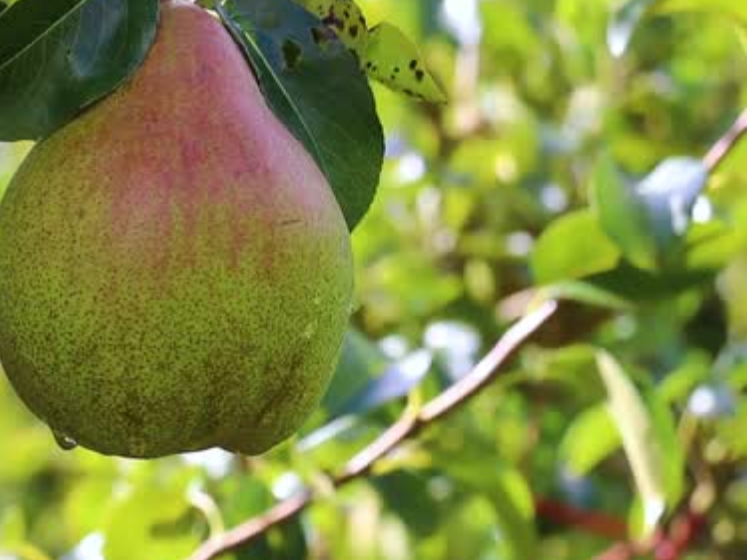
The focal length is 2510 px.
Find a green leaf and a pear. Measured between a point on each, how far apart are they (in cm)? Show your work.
Green leaf: at (312, 91), depth ≈ 57.8 cm
Pear: at (170, 263), depth ≈ 51.8 cm
Difference across the image ≈ 5.2 cm
Depth difference = 57.8 - 51.8 = 6.0 cm
Distance = √(difference across the image² + depth difference²) = √(5.2² + 6.0²) = 7.9 cm
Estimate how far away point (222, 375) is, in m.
0.526
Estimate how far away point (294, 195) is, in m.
0.536
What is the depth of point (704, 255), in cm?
78.8
